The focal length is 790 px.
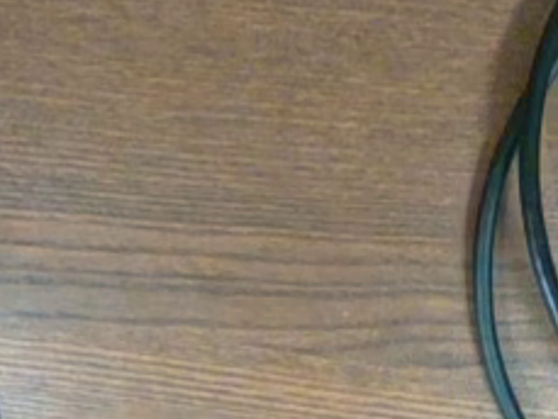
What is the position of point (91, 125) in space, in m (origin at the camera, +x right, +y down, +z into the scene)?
(-0.053, -0.024, 0.232)

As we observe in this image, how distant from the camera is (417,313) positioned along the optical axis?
0.228 m

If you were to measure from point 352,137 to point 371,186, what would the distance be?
1.5 centimetres

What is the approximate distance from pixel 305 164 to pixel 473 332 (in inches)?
2.70

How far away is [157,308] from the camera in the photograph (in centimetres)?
23.8

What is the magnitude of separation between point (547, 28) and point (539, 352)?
93 mm

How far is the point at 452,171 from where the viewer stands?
22.0cm

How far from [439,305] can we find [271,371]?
53 millimetres

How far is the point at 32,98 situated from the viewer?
0.233 m

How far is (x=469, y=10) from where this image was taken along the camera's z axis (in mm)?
212

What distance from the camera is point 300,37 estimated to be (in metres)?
0.219

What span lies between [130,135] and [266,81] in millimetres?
42

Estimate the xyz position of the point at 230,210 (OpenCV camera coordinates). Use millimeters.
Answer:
(-13, 0, 230)

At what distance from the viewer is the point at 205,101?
0.741 ft

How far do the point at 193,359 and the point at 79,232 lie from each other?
49 millimetres

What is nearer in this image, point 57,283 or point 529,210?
point 529,210

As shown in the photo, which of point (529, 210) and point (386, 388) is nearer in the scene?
point (529, 210)

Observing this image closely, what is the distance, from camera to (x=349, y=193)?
0.225 m

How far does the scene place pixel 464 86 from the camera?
8.48 inches

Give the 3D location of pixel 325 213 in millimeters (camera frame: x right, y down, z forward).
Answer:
(14, 1, 227)
